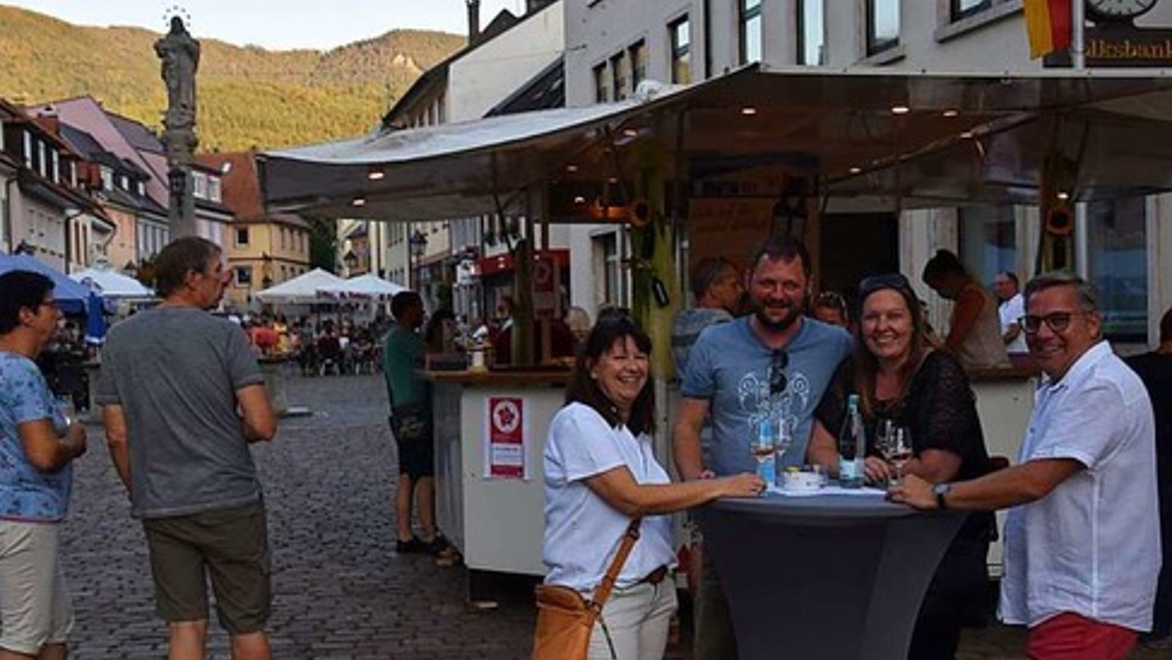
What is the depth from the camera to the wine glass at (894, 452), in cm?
396.9
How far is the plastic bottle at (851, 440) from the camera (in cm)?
413.3
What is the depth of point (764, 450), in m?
4.064
